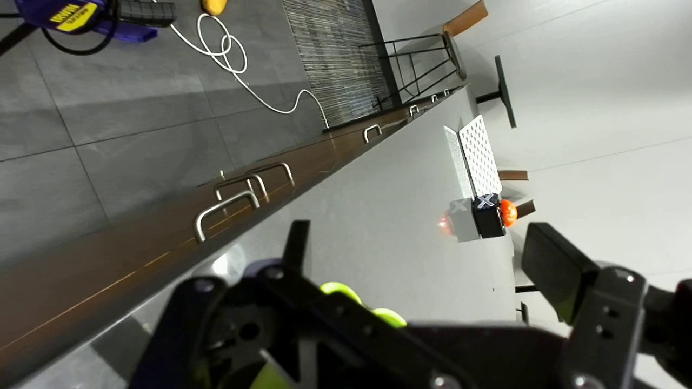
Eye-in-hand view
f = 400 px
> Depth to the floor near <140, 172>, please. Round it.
125 cm
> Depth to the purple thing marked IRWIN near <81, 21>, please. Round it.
37 cm
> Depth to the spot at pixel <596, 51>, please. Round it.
298 cm
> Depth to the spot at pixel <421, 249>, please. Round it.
67 cm
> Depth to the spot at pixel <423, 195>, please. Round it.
75 cm
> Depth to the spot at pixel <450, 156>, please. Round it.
107 cm
